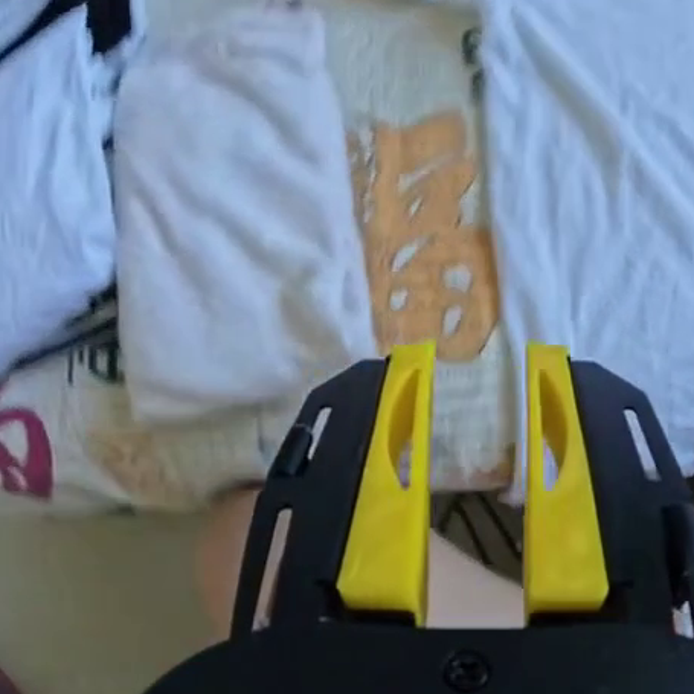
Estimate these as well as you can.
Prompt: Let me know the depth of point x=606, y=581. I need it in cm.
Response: 5.4 cm

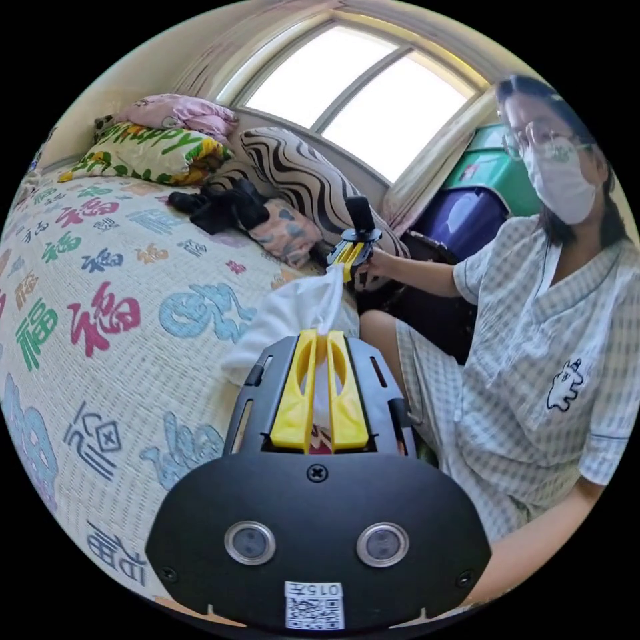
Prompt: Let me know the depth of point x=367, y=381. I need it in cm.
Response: 8.4 cm

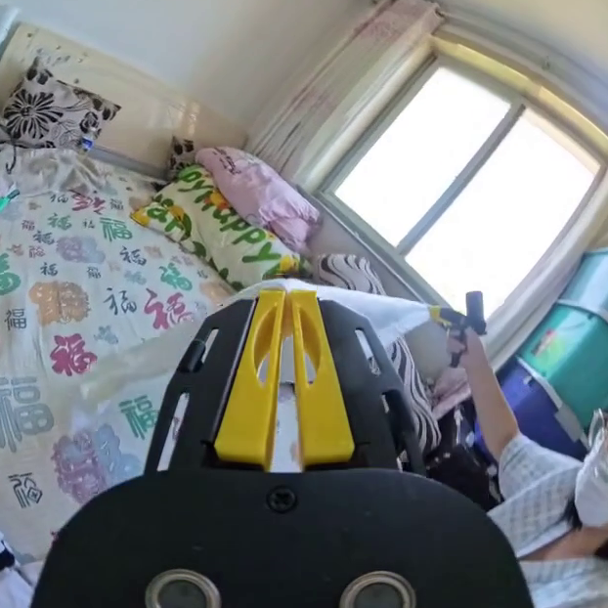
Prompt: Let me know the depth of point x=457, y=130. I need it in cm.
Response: 170.5 cm

